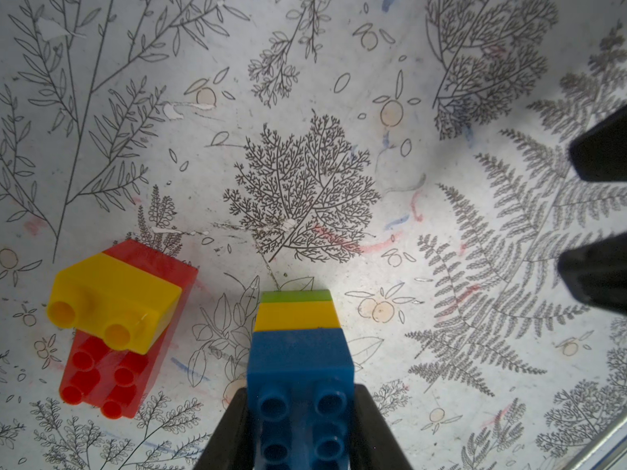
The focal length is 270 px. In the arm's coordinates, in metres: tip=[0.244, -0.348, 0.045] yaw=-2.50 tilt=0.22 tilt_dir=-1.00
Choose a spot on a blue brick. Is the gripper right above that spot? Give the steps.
Blue brick: pixel (299, 367)
Where the gripper would land: (298, 398)
Offset right in the picture ≈ 0.001 m
Offset up in the picture ≈ 0.019 m
Picture right, in the arm's axes = (cos(yaw), sin(yaw)) = (cos(-2.50), sin(-2.50)) = (-0.801, -0.598)
Picture up, in the arm's axes = (-sin(yaw), cos(yaw)) = (0.598, -0.801)
Move = offset right × picture right + offset up × picture up = 0.001 × (-0.801, -0.598) + 0.019 × (0.598, -0.801) = (0.011, -0.016) m
New position = tip + move = (0.244, -0.348) + (0.011, -0.016) = (0.255, -0.364) m
Length of the move = √(0.011² + (-0.016)²) = 0.019 m
Lined up (within 0.02 m)? 0.019 < 0.02, so yes
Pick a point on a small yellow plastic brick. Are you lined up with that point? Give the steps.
Small yellow plastic brick: pixel (111, 299)
Where the gripper would land: (298, 398)
Offset right in the picture ≈ -0.056 m
Offset up in the picture ≈ 0.037 m
Picture right, in the arm's axes = (cos(yaw), sin(yaw)) = (cos(-2.50), sin(-2.50)) = (-0.801, -0.598)
Picture up, in the arm's axes = (-sin(yaw), cos(yaw)) = (0.598, -0.801)
Move = offset right × picture right + offset up × picture up = -0.056 × (-0.801, -0.598) + 0.037 × (0.598, -0.801) = (0.067, 0.004) m
New position = tip + move = (0.244, -0.348) + (0.067, 0.004) = (0.311, -0.344) m
Length of the move = √(0.067² + 0.004²) = 0.067 m
Lined up (within 0.02 m)? 0.067 ≥ 0.02, so no
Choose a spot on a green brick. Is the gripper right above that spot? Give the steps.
Green brick: pixel (269, 296)
Where the gripper would land: (298, 398)
Offset right in the picture ≈ -0.012 m
Offset up in the picture ≈ 0.021 m
Picture right, in the arm's axes = (cos(yaw), sin(yaw)) = (cos(-2.50), sin(-2.50)) = (-0.801, -0.598)
Picture up, in the arm's axes = (-sin(yaw), cos(yaw)) = (0.598, -0.801)
Move = offset right × picture right + offset up × picture up = -0.012 × (-0.801, -0.598) + 0.021 × (0.598, -0.801) = (0.022, -0.010) m
New position = tip + move = (0.244, -0.348) + (0.022, -0.010) = (0.266, -0.358) m
Length of the move = √(0.022² + (-0.010)²) = 0.024 m
Lined up (within 0.02 m)? 0.024 ≥ 0.02, so no
